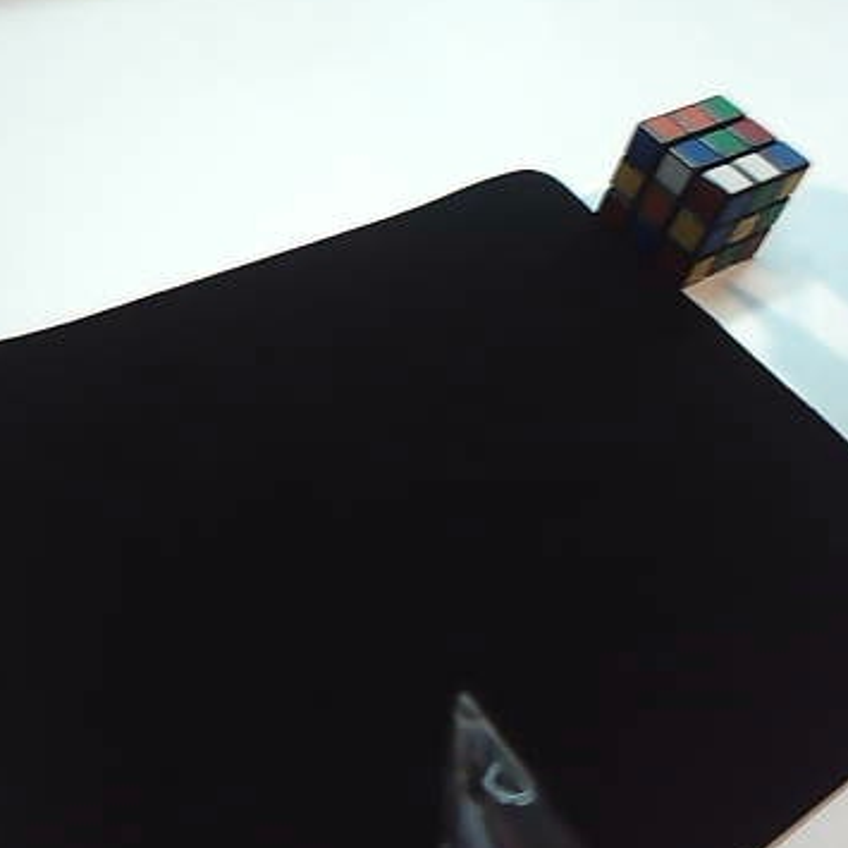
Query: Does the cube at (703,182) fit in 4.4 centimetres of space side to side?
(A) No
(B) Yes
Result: (A)
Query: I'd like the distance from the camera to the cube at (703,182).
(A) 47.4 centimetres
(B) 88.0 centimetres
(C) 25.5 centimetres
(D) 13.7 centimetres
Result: (A)
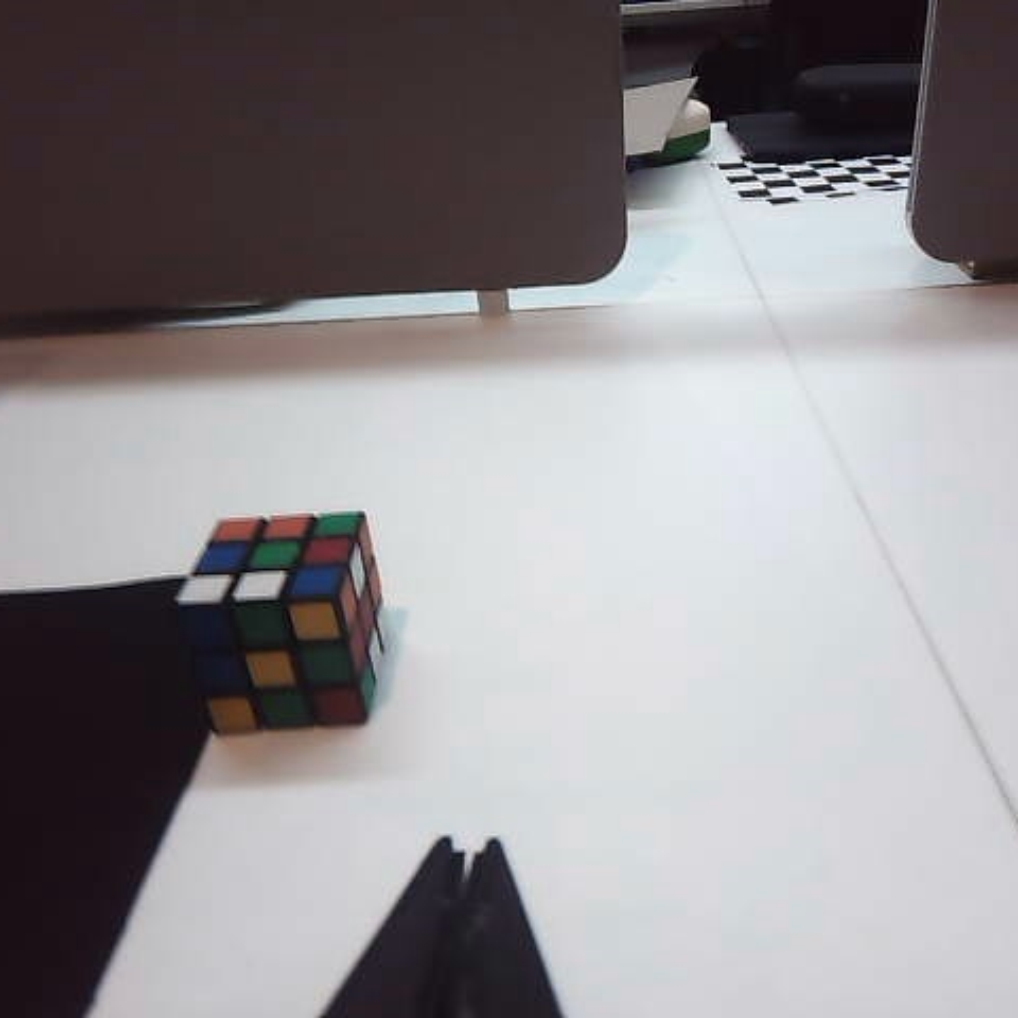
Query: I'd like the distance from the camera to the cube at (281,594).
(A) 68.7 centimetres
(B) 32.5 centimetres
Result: (B)
